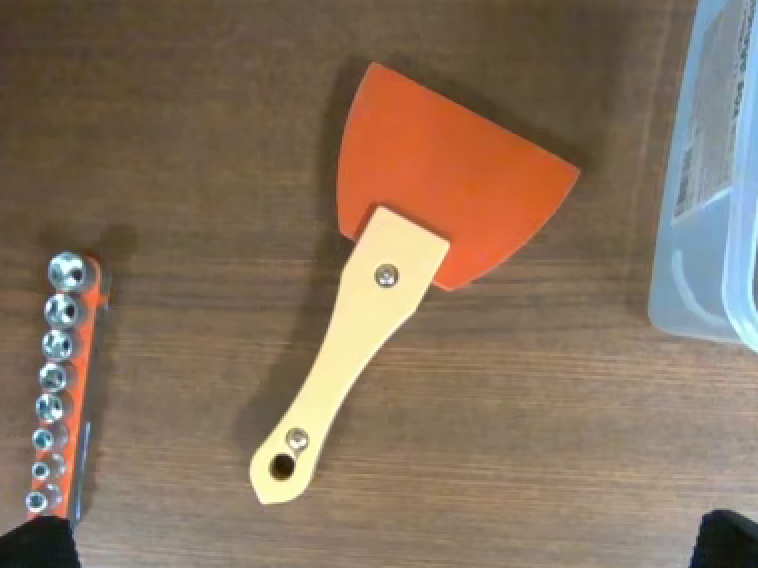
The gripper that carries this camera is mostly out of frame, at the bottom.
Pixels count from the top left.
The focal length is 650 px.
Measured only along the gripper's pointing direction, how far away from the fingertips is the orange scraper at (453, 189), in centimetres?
About 19.4 centimetres along the axis.

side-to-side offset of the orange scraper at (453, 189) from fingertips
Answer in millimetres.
It comes to 26 millimetres right.

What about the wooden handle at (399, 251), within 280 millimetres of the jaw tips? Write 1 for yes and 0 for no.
1

